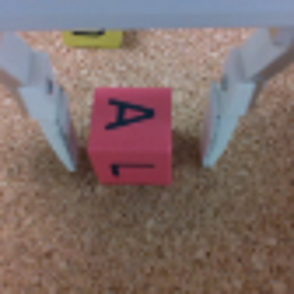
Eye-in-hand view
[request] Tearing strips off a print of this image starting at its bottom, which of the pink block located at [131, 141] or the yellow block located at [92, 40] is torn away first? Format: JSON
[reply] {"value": "the pink block"}
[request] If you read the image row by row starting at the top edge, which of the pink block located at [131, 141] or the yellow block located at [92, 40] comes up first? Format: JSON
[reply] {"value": "the yellow block"}
